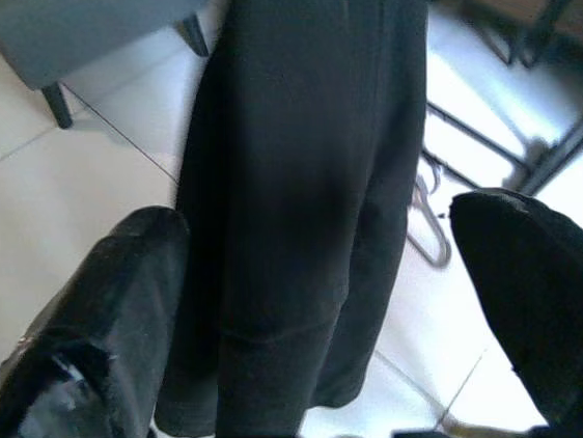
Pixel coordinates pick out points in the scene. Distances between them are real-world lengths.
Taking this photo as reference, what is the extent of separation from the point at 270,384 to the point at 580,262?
9.3cm

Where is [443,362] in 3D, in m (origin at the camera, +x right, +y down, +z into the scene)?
(0.279, 0.265, 0.772)

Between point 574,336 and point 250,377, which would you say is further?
point 250,377

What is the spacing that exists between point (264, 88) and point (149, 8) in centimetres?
97.8

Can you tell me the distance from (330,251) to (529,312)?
2.05 inches

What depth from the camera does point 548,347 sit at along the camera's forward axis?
7.3 centimetres

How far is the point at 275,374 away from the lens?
0.13 meters

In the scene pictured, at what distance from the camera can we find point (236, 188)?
99 mm

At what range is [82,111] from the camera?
1.03m

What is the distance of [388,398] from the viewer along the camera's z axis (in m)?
0.75

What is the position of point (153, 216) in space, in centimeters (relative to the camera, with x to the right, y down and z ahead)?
(-2.8, -0.1, 8.4)

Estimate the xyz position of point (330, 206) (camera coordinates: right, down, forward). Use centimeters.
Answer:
(1.0, -0.3, 11.1)

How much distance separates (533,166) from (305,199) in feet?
3.34

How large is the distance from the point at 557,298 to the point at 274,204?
6.1 cm

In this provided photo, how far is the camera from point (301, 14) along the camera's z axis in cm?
8.7

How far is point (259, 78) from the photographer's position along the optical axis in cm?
8.9

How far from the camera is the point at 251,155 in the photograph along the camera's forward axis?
0.10 m

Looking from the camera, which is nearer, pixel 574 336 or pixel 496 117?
pixel 574 336

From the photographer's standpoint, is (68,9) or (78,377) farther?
(68,9)

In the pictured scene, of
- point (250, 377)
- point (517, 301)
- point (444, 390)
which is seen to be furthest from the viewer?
point (444, 390)

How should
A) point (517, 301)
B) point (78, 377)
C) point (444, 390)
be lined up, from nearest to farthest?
point (78, 377) < point (517, 301) < point (444, 390)

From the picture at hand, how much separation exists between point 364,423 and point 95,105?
95.5cm

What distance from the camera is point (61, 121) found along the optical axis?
100.7 cm
